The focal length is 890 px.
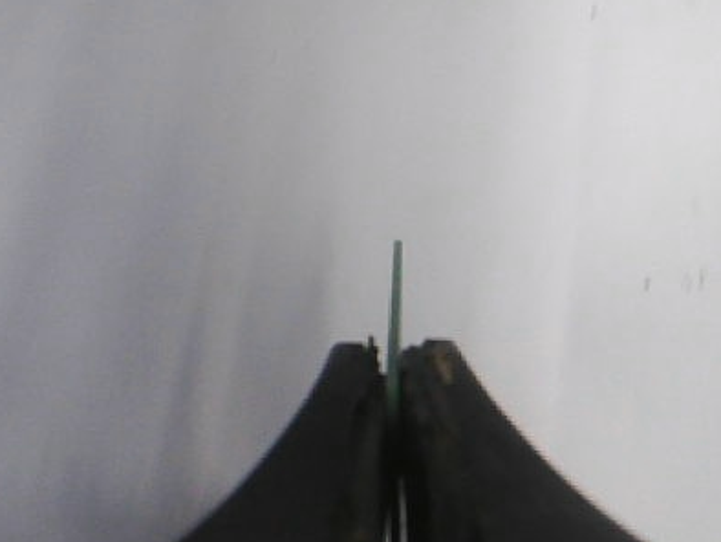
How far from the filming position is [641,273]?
0.288 metres

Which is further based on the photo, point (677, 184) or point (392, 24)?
point (392, 24)

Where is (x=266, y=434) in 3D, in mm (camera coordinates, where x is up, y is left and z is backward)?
(-52, 30, -294)

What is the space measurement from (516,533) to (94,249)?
0.261 m

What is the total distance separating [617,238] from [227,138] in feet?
0.451

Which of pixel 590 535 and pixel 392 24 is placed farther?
pixel 392 24

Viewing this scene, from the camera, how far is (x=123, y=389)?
30.2cm

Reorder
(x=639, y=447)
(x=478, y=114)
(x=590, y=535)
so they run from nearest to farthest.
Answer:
(x=590, y=535) < (x=639, y=447) < (x=478, y=114)

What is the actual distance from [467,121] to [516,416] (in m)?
0.099

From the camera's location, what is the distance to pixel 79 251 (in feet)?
1.026

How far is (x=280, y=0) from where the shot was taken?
32.1 centimetres

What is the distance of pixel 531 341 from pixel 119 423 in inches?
5.35

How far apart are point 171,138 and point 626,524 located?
19.6 centimetres

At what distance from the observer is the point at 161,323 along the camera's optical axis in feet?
1.000

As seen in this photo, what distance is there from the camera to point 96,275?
0.311m

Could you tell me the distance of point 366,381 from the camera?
0.114 metres

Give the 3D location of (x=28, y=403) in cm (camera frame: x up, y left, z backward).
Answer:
(-4.3, 10.9, -30.5)

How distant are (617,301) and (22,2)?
23.9 centimetres

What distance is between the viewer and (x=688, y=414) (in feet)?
0.914

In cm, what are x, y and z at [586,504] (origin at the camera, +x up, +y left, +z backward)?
(-2.1, -2.0, -8.1)

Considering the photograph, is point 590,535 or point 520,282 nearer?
point 590,535

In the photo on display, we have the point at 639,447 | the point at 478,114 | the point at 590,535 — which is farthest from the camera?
the point at 478,114

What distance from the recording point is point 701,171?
0.291m
